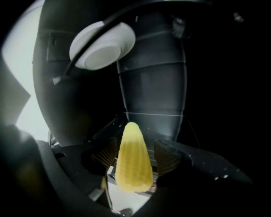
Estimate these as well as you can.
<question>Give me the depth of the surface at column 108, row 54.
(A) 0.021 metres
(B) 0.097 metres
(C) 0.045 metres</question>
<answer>B</answer>
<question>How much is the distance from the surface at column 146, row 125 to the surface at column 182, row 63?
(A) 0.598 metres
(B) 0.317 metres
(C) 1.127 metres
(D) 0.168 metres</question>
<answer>B</answer>
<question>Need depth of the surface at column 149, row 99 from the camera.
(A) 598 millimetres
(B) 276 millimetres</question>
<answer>B</answer>
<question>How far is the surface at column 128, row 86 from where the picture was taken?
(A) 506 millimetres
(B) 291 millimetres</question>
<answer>B</answer>
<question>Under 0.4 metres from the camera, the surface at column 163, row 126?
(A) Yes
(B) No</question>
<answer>A</answer>
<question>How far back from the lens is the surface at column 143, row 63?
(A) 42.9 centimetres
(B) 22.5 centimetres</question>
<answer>B</answer>
